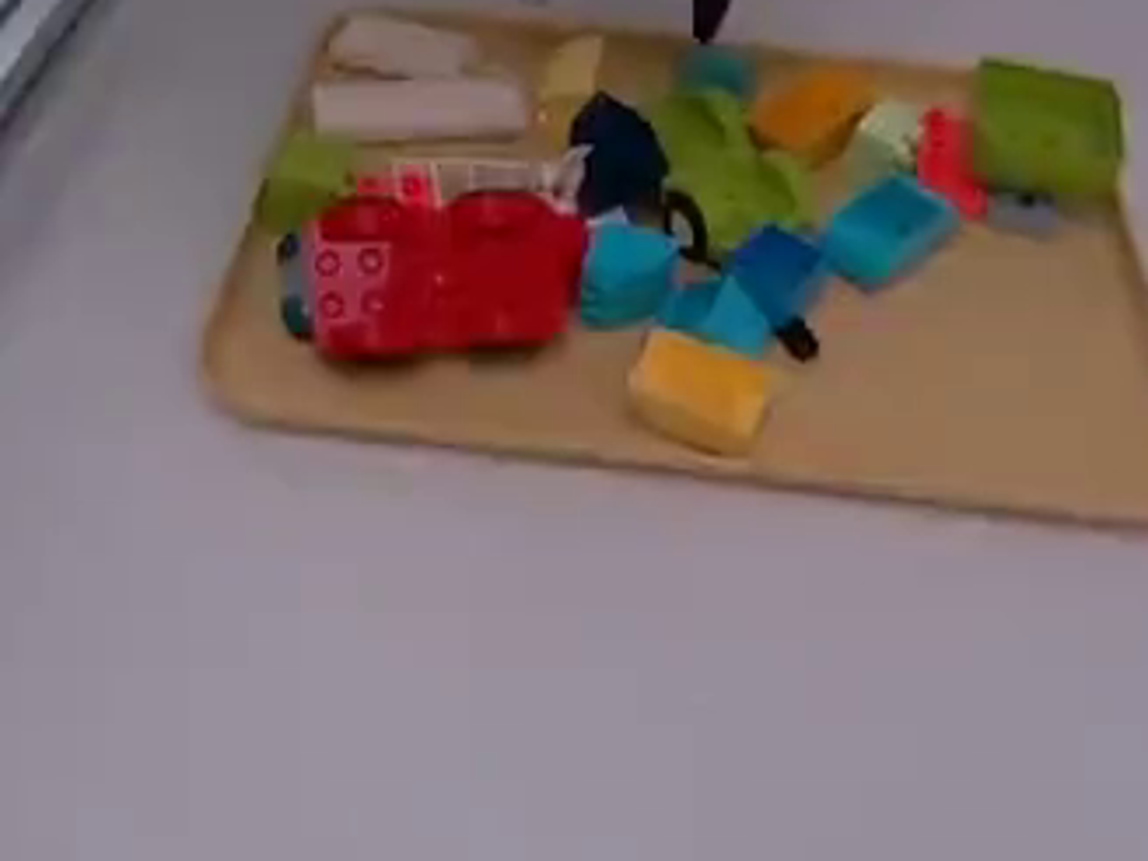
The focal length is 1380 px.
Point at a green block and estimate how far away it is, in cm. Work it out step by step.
Pixel: (1041, 124)
Opposite edges: (975, 120), (1120, 141)
Size in the image = √((1120 − 975)² + (141 − 120)²) = 147 px
Real size ≈ 6.2 cm
Depth = focal length × real size / size in the image = 1380 × 6.2 / 147 = 58.2 cm
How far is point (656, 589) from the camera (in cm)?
46.7
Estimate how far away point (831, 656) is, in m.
0.452
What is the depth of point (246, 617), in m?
0.449
